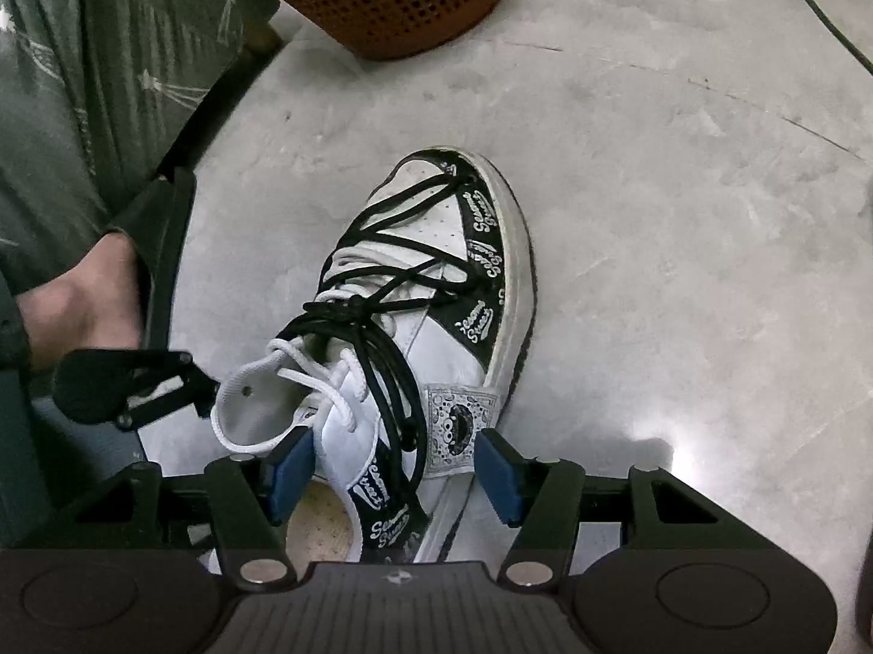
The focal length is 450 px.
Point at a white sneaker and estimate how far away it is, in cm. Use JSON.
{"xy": [402, 358], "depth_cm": 19.2}
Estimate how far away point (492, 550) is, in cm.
22.5
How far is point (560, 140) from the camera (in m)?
0.269
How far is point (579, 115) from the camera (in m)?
0.265
